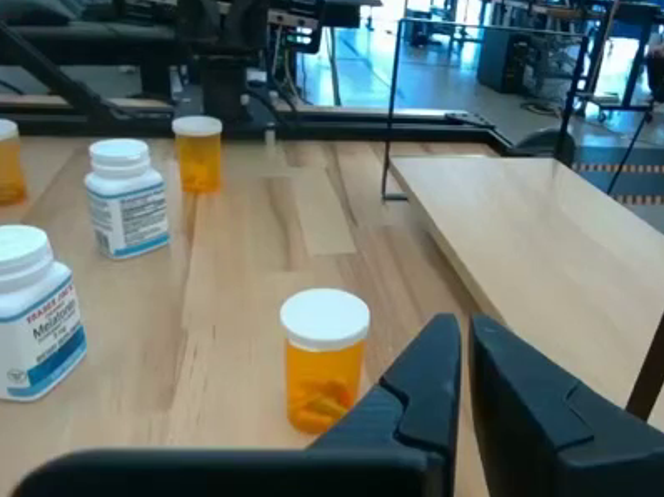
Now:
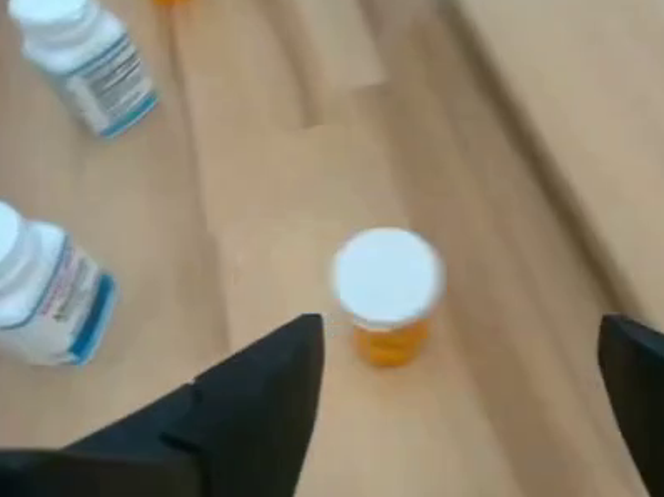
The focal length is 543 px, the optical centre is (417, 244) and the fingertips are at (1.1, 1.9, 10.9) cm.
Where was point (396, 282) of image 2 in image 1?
[331, 317]
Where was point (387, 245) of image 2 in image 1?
[330, 297]
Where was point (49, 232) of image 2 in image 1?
[60, 268]
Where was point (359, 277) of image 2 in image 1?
[302, 312]
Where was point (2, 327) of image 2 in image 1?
out of view
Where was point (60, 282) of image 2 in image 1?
[52, 304]
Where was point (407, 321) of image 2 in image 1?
[335, 341]
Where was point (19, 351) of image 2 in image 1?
out of view
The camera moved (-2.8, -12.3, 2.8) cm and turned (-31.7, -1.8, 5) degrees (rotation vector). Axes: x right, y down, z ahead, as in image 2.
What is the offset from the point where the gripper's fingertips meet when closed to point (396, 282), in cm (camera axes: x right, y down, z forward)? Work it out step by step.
Match in image 1: (331, 317)
Lens distortion: small
With the camera's turn undone = (331, 317) rotated by (31.7, 1.8, -5) degrees = (336, 10)
Disparity in y = 10 - 282 = -272 px
Pixels from centre = 10 - 244 = -234 px
Depth = (focal length * move down - pixels from centre * move ahead) / disparity = (543 * (-12.3) - (-234) * 2.8) / (-272) = (-6678.9 - (-655.2)) / (-272) = -6023.7 / (-272) = 22.1 cm
Right of the camera = (x - centre x) * depth / focal length = (396 - 417) * 22.1 / 543 = -0.9 cm
Down from the camera = (y - centre y) * depth / focal length = (282 - 244) * 22.1 / 543 = 1.5 cm
Offset = (right, down, depth) - fingertips = (-0.9, 1.5, 22.1) - (1.1, 1.9, 10.9) = (-2.0, -0.4, 11.2) cm
Between the fingers? no
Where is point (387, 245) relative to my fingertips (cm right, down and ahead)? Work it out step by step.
Match in image 1: (330, 297)
Lens distortion: small
With the camera's turn undone = (330, 297) rotated by (31.7, 1.8, -5) degrees = (331, -13)
Disparity in y = -13 - 245 = -258 px
Pixels from centre = -13 - 244 = -257 px
Depth = (focal length * move down - pixels from centre * move ahead) / disparity = (543 * (-12.3) - (-257) * 2.8) / (-258) = (-6678.9 - (-719.6)) / (-258) = -5959.3 / (-258) = 23.1 cm
Right of the camera = (x - centre x) * depth / focal length = (387 - 417) * 23.1 / 543 = -1.3 cm
Down from the camera = (y - centre y) * depth / focal length = (245 - 244) * 23.1 / 543 = 0.0 cm
Offset = (right, down, depth) - fingertips = (-1.3, 0.0, 23.1) - (1.1, 1.9, 10.9) = (-2.4, -1.9, 12.2) cm
Between the fingers? no
